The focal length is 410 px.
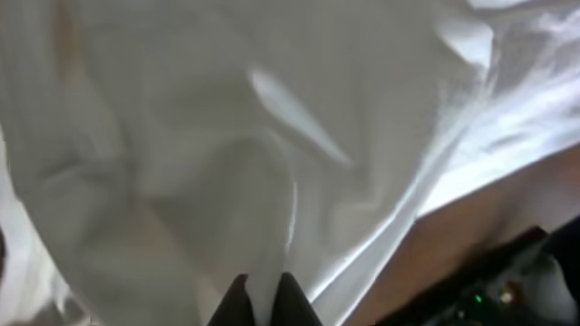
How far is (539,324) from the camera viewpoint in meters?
0.547

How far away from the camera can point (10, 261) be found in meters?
0.179

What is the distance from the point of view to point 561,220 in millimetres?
755

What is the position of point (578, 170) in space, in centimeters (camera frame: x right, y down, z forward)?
(41.7, 0.9, 63.2)

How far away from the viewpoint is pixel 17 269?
184mm

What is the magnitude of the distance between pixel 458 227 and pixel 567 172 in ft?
0.800

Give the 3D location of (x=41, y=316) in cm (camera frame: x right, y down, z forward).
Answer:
(-12.8, 7.9, 20.5)

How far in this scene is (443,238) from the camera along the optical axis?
1.579ft

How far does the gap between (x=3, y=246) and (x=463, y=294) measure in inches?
22.08

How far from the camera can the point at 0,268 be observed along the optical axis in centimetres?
18.0

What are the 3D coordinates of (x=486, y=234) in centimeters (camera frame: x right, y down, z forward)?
(25.3, 9.2, 55.9)

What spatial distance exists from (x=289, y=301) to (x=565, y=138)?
541 mm

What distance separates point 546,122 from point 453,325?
299 mm

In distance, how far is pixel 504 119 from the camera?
38.8 cm

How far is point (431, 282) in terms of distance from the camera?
544 millimetres

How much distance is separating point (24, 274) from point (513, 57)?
14.22 inches

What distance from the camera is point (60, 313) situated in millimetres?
210

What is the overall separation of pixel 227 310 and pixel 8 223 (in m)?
0.145
